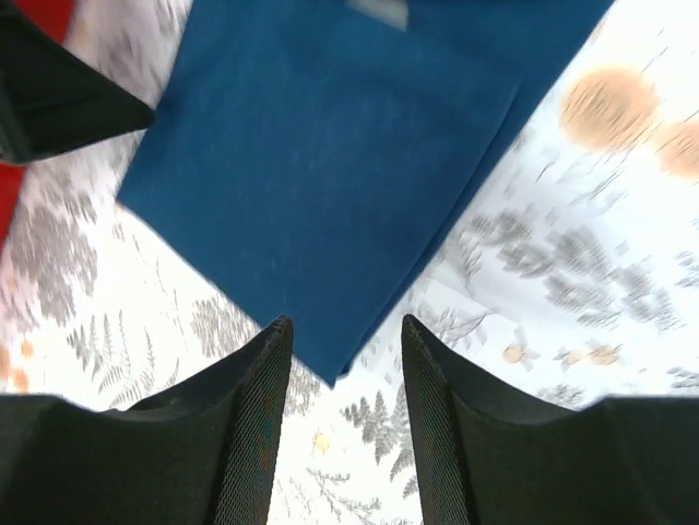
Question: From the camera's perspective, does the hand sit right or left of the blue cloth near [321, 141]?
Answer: right

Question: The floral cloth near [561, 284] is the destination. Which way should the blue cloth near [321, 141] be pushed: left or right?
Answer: right

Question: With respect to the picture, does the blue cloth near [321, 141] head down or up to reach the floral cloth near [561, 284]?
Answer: down

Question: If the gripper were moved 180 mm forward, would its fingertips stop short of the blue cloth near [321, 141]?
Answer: No

